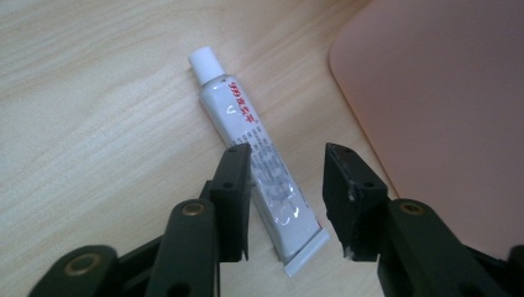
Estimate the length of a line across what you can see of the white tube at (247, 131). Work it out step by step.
Actual size ~ 12.7 cm
Opposite edges: (206, 47), (309, 258)
Size in the image = sqrt((309 - 206)**2 + (258 - 47)**2) = 235 px
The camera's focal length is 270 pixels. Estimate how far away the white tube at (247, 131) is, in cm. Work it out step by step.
Depth = focal length * actual size / size in the image = 270 * 12.7 / 235 = 14.6 cm
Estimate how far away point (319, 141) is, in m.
0.17
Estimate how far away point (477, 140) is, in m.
0.10
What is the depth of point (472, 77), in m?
0.09
